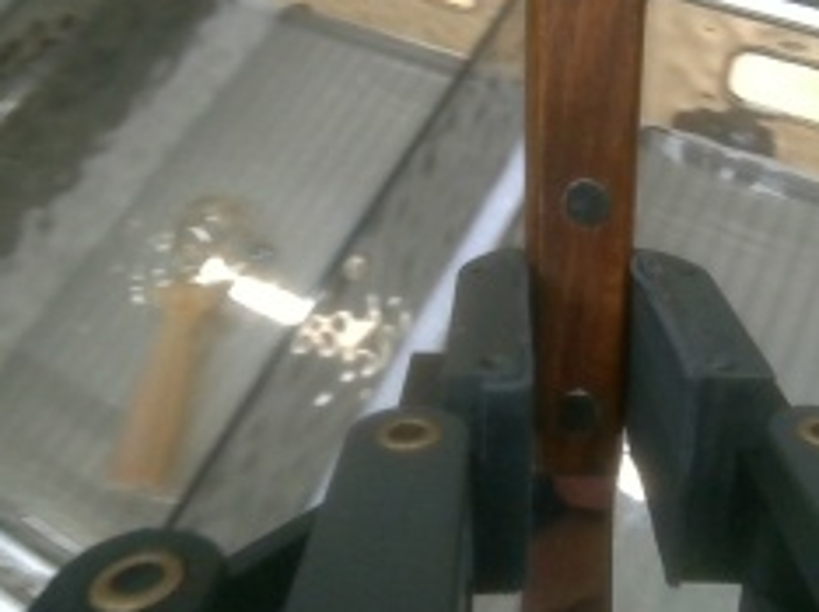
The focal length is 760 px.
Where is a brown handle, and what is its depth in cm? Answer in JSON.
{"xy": [141, 463], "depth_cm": 28.2}
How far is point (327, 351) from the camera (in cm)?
24.1
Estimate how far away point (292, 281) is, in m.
0.31
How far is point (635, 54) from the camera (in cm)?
8.0
